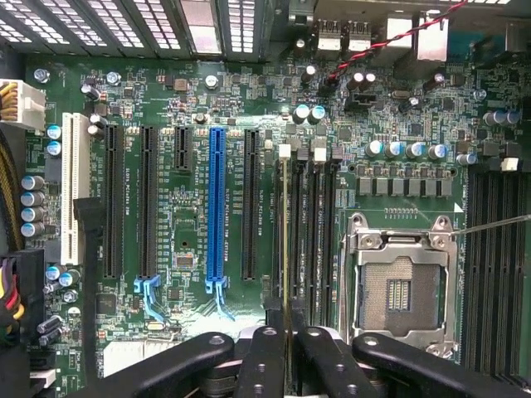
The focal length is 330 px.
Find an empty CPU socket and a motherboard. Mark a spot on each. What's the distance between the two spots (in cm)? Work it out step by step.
Empty CPU socket: pixel (397, 286), depth ≈ 20.7 cm
Motherboard: pixel (191, 108), depth ≈ 19.9 cm
Difference in the image plane ≈ 17.1 cm
Depth difference = 20.7 − 19.9 = 0.8 cm
Total distance = √(difference in the image plane² + depth difference²) = √(17.1² + 0.8²) = 17.1 cm
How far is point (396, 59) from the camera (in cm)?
19.4
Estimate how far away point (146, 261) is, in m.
0.195
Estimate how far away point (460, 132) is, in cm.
20.8
